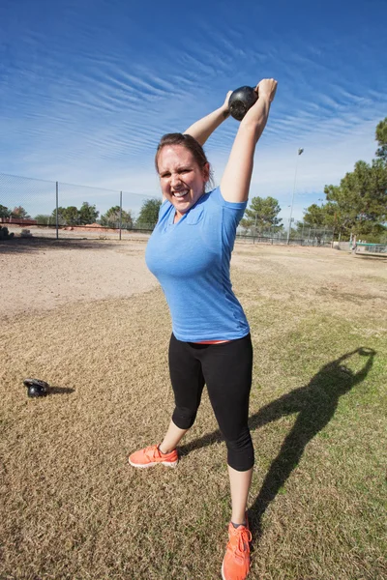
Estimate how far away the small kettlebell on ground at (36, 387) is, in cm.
297.7
